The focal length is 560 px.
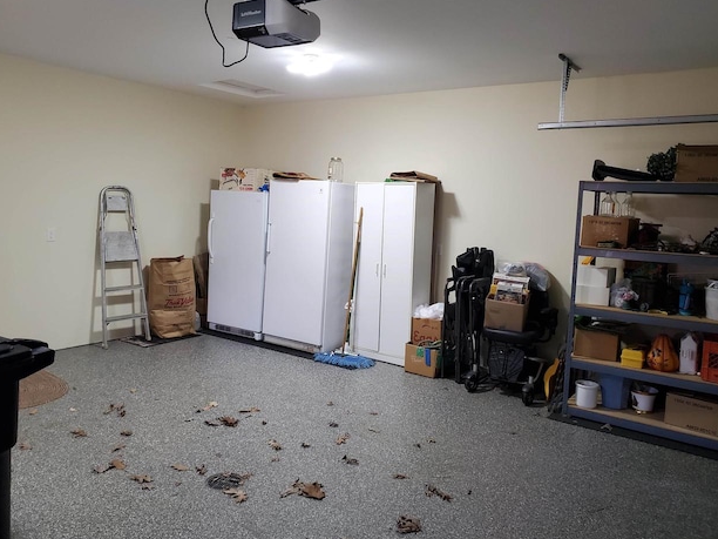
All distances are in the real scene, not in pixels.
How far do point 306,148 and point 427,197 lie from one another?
181 cm

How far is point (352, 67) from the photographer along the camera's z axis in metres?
4.65

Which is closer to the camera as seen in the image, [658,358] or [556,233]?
[658,358]

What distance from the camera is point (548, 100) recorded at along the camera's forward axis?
4.88 m

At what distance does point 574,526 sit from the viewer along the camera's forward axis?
2.70m

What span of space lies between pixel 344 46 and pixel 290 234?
2.19 metres

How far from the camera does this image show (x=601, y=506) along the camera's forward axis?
2899mm

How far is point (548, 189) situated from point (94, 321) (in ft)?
15.0

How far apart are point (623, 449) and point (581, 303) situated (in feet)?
3.51

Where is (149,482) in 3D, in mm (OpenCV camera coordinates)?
(-1106, 1121, 2957)

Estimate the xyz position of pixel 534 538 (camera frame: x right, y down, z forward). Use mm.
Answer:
(811, 1242, 2583)

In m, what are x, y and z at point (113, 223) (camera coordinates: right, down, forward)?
(-2.52, -0.47, 5.77)

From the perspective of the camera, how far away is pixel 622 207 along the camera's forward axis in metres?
4.55

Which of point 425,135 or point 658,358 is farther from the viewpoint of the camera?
point 425,135

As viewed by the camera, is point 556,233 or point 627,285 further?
point 556,233

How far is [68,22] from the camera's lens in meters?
3.79

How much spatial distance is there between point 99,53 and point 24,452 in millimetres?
3151

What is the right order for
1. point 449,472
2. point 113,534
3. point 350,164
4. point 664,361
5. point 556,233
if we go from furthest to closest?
point 350,164, point 556,233, point 664,361, point 449,472, point 113,534

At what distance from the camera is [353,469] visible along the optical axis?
3.21 meters

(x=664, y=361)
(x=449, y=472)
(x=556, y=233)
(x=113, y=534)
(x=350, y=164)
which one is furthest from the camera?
(x=350, y=164)

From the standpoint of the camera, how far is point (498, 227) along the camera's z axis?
205 inches

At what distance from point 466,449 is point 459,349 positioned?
1.43 metres

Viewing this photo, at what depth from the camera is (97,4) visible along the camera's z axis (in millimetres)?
3362
